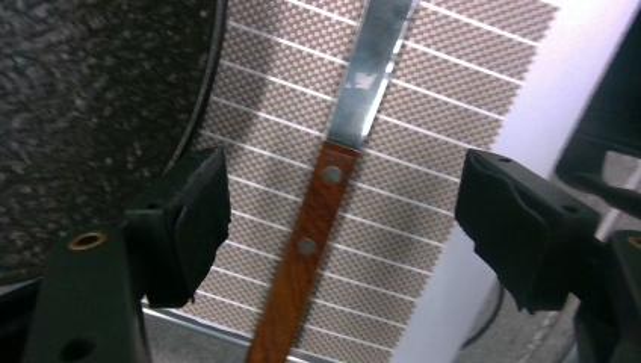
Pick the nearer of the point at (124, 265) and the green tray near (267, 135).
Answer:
Green tray not found
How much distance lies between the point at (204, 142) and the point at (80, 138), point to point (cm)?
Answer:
About 3.9 centimetres
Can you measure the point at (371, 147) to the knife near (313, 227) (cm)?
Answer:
About 3.7 centimetres
